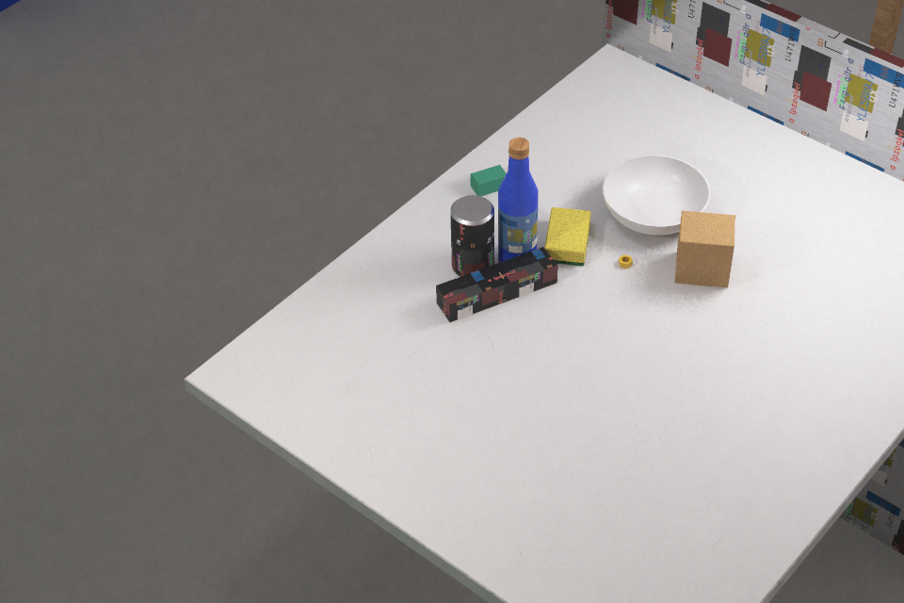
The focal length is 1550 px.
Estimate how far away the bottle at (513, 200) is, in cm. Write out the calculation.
Actual size ≈ 5.9 cm
Endpoints: (498, 200), (538, 200)
Size in the image = 538 − 498 = 40 px
Depth = focal length × actual size / size in the image = 1550 × 5.9 / 40 = 228.6 cm
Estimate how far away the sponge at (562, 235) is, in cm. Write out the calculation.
Actual size ≈ 6.3 cm
Endpoints: (547, 233), (587, 239)
Size in the image = √((587 − 547)² + (239 − 233)²) = 40 px
Depth = focal length × actual size / size in the image = 1550 × 6.3 / 40 = 244.1 cm
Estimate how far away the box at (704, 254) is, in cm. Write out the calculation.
Actual size ≈ 11.0 cm
Endpoints: (702, 285), (708, 213)
Size in the image = √((708 − 702)² + (285 − 213)²) = 72 px
Depth = focal length × actual size / size in the image = 1550 × 11.0 / 72 = 236.8 cm
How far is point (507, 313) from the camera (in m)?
2.336
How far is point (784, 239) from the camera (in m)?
2.436
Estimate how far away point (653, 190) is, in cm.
251.1
